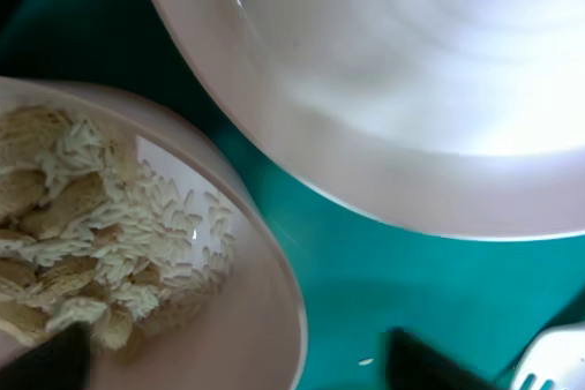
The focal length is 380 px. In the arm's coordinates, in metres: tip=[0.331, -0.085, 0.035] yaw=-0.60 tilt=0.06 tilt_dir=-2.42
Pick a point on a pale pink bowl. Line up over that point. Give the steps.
Pale pink bowl: pixel (249, 287)
Where the gripper would land: (237, 273)
Gap right in the image ≈ 0.004 m
Gap up in the image ≈ -0.002 m
Image right, in the arm's axes = (cos(yaw), sin(yaw)) = (cos(-0.60), sin(-0.60)) = (0.825, -0.565)
Image up, in the arm's axes = (-sin(yaw), cos(yaw)) = (0.565, 0.825)
Move = gap right * image right + gap up * image up = 0.004 * (0.825, -0.565) + (-0.002) * (0.565, 0.825) = (0.002, -0.004) m
Target = tip + move = (0.331, -0.085) + (0.002, -0.004) = (0.333, -0.089) m
Length of the move = sqrt(0.002^2 + (-0.004)^2) = 0.004 m
Lined up before the move (within 0.02 m)? 0.004 < 0.02, so yes
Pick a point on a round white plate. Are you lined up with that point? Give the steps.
Round white plate: pixel (411, 104)
Where the gripper would land: (237, 273)
Gap right in the image ≈ 0.044 m
Gap up in the image ≈ 0.052 m
Image right, in the arm's axes = (cos(yaw), sin(yaw)) = (cos(-0.60), sin(-0.60)) = (0.825, -0.565)
Image up, in the arm's axes = (-sin(yaw), cos(yaw)) = (0.565, 0.825)
Move = gap right * image right + gap up * image up = 0.044 * (0.825, -0.565) + 0.052 * (0.565, 0.825) = (0.066, 0.018) m
Target = tip + move = (0.331, -0.085) + (0.066, 0.018) = (0.397, -0.067) m
Length of the move = sqrt(0.066^2 + 0.018^2) = 0.068 m
Lined up (within 0.02 m)? 0.068 >= 0.02, so no
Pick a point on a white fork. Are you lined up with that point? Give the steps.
White fork: pixel (561, 353)
Where the gripper would land: (237, 273)
Gap right in the image ≈ 0.126 m
Gap up in the image ≈ -0.043 m
Image right, in the arm's axes = (cos(yaw), sin(yaw)) = (cos(-0.60), sin(-0.60)) = (0.825, -0.565)
Image up, in the arm's axes = (-sin(yaw), cos(yaw)) = (0.565, 0.825)
Move = gap right * image right + gap up * image up = 0.126 * (0.825, -0.565) + (-0.043) * (0.565, 0.825) = (0.080, -0.107) m
Target = tip + move = (0.331, -0.085) + (0.080, -0.107) = (0.411, -0.192) m
Length of the move = sqrt(0.080^2 + (-0.107)^2) = 0.134 m
Lined up (within 0.02 m)? 0.134 >= 0.02, so no
